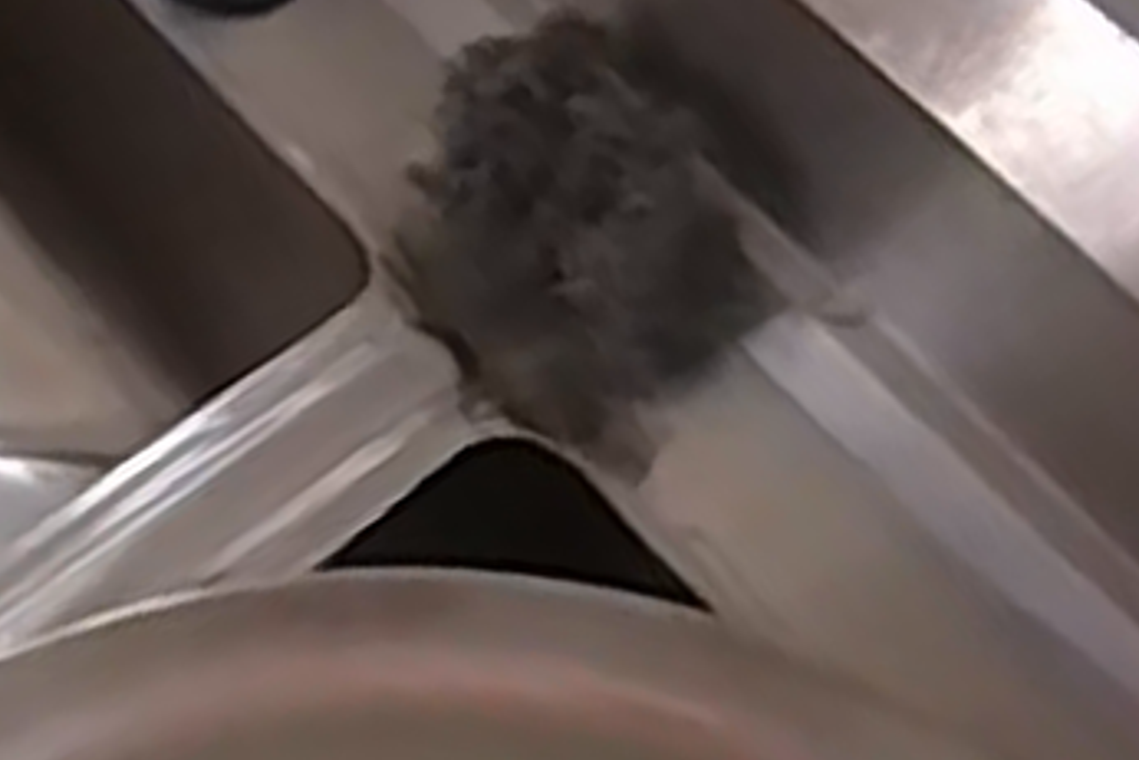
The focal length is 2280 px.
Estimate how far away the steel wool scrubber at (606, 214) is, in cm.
59.5
